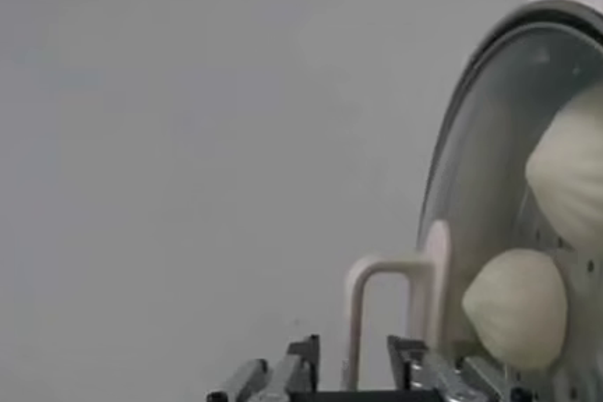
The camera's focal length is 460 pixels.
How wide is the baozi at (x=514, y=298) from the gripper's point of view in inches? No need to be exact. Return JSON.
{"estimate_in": 2}
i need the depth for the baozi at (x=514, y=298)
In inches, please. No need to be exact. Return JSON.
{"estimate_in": 11}
